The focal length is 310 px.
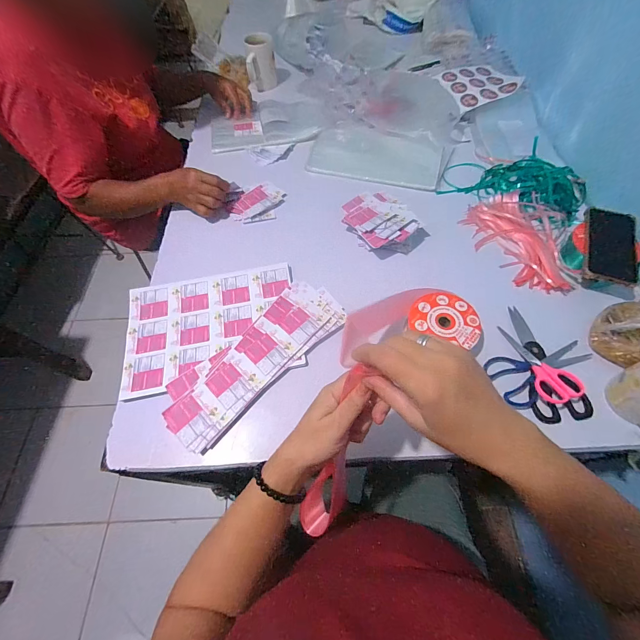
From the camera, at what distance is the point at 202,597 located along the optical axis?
30.2cm

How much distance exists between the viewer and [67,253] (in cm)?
152.9

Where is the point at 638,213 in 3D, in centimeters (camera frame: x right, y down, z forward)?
(57.7, -19.4, 56.2)

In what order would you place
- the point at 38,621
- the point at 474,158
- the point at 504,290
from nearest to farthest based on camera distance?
the point at 504,290 → the point at 474,158 → the point at 38,621

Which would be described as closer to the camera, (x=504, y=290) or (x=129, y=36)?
(x=504, y=290)

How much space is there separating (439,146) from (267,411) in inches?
29.08

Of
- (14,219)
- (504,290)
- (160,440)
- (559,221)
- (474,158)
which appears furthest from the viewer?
(14,219)

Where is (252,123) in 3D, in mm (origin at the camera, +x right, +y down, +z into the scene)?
(-189, -548, 866)

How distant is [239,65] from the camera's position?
96.3 cm

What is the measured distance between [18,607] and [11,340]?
912 millimetres

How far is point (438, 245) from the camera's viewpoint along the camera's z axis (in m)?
0.631

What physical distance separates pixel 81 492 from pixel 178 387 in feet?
3.458

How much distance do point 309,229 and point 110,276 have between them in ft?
5.245

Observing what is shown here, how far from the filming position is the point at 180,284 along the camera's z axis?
0.594m

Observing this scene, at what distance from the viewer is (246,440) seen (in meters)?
0.481

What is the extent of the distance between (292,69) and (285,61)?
0.033 meters

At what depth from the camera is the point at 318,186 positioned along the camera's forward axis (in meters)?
0.723

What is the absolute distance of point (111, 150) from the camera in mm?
692

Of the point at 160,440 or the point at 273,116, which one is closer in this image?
the point at 160,440

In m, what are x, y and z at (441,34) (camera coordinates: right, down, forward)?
(0.407, -0.957, 1.041)

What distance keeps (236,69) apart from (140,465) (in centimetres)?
111.3

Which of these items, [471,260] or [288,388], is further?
[471,260]

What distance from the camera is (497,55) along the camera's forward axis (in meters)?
0.960
